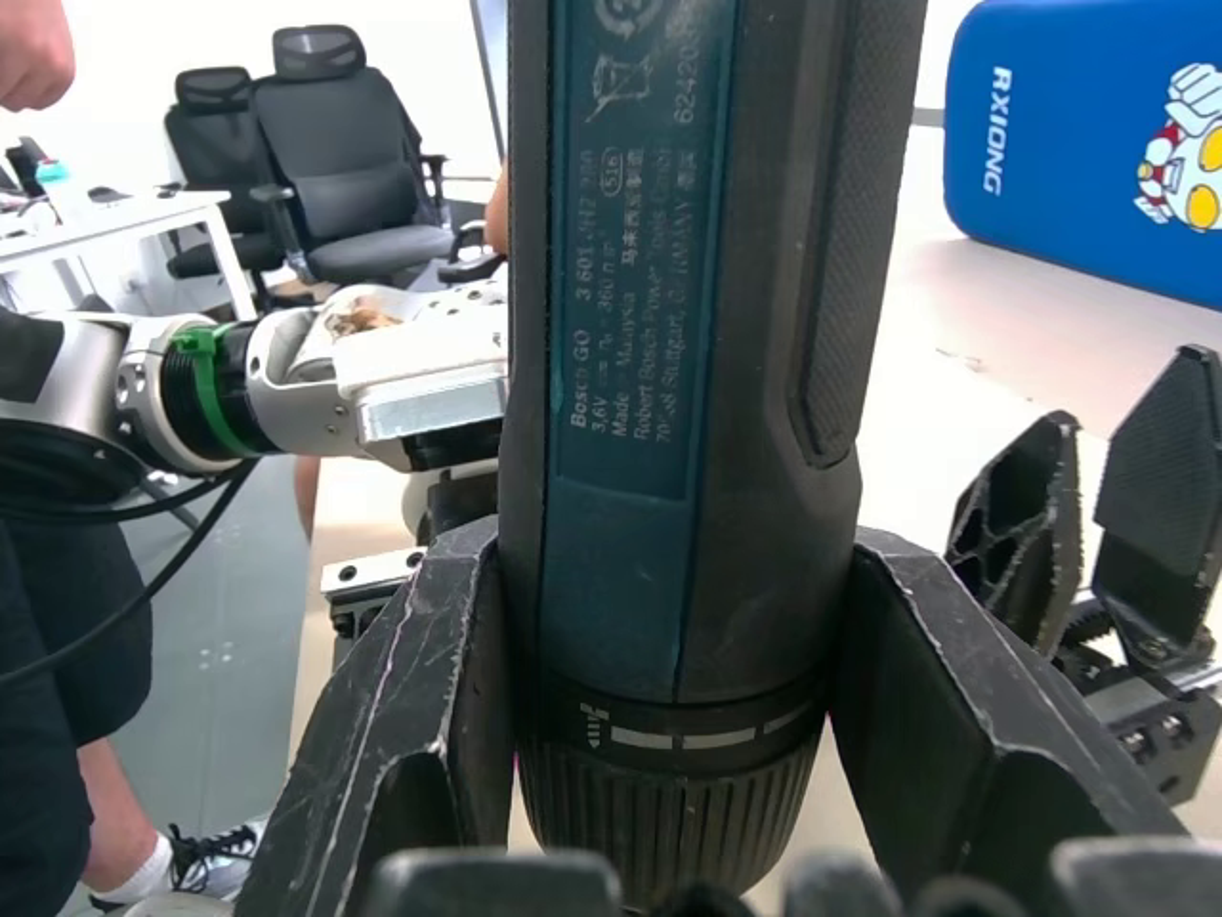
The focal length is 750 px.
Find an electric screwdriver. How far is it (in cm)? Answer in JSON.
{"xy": [707, 148], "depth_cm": 5.7}
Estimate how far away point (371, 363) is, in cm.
15.9
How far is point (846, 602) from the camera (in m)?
0.079
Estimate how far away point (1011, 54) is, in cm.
54.2
